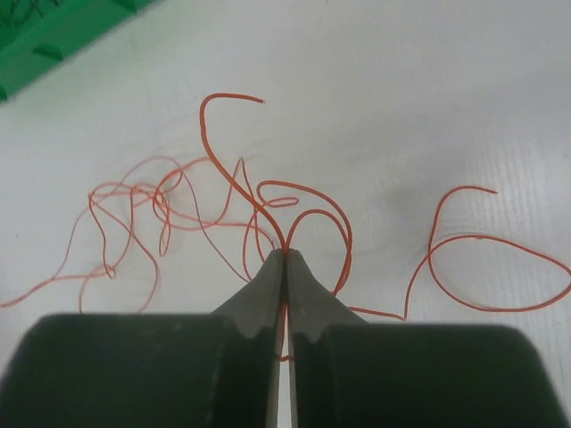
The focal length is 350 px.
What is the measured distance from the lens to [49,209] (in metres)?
0.474

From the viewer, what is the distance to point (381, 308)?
301 mm

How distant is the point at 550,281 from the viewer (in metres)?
0.249

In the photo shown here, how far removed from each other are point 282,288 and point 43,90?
51.6 cm

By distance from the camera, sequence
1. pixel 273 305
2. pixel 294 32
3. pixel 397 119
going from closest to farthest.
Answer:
1. pixel 273 305
2. pixel 397 119
3. pixel 294 32

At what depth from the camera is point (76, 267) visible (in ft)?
1.517

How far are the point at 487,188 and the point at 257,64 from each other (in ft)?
0.760

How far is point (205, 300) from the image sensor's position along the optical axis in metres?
0.380

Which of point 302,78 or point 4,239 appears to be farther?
point 4,239

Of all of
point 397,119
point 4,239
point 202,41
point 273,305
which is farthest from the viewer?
point 4,239

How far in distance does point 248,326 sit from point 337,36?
299mm

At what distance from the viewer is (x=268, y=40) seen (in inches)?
13.04

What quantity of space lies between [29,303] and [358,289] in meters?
0.496

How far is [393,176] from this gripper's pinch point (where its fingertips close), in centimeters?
17.5

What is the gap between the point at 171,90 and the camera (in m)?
0.378

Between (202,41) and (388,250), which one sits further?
(202,41)

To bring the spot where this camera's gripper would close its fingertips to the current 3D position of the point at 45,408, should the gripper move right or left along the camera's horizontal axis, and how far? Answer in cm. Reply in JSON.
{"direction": "left", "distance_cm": 1.9}

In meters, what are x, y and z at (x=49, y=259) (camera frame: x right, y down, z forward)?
(-0.336, 0.065, 0.483)

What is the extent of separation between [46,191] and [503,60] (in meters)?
0.543

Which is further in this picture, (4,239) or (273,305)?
(4,239)

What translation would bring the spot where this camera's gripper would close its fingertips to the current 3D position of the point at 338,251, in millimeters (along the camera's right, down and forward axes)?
(46, 17, 164)

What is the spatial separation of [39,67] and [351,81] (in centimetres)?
40.0

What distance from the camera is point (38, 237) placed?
0.489m

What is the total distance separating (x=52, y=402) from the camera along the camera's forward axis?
0.029 metres

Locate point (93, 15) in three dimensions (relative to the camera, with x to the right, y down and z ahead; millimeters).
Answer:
(-208, -209, 368)

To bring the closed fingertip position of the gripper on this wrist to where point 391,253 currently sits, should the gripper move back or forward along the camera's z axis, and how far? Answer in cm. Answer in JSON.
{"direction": "forward", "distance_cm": 14.4}

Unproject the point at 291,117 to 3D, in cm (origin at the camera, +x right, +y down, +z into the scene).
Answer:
(0.2, -9.0, 32.7)
